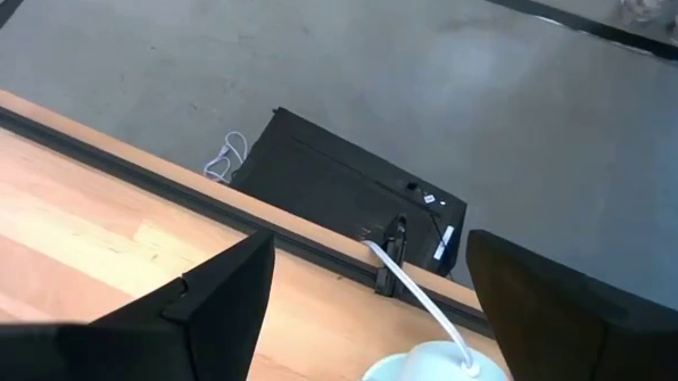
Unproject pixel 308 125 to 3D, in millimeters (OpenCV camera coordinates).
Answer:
(-65, -141, 797)

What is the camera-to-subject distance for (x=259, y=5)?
146.4 centimetres

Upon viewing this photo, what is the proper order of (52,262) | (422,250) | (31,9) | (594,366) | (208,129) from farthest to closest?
(31,9) → (208,129) → (422,250) → (52,262) → (594,366)

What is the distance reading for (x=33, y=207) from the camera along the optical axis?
0.390 meters

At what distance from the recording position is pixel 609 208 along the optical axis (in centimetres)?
127.1

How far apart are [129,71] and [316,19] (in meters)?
0.743

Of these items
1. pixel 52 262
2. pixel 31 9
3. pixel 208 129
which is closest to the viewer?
pixel 52 262

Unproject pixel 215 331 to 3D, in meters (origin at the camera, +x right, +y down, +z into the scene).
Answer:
(-0.023, 0.026, 0.069)

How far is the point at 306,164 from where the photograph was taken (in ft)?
2.542

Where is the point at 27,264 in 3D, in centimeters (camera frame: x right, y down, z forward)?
(-31.7, 7.5, 37.6)

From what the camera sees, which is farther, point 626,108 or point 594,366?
point 626,108

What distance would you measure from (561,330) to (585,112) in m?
1.596

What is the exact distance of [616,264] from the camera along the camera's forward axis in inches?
48.17

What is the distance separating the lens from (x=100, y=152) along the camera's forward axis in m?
0.394

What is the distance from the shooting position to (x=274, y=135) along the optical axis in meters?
0.789

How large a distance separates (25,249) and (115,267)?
0.097 meters

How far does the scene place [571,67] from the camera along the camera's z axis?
140.7cm

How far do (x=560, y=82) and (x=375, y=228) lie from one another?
1120 mm

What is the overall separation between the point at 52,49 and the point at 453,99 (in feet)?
5.051

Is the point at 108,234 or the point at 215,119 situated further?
the point at 215,119

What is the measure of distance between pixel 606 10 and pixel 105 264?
190.8 centimetres

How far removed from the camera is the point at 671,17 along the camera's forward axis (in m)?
1.471
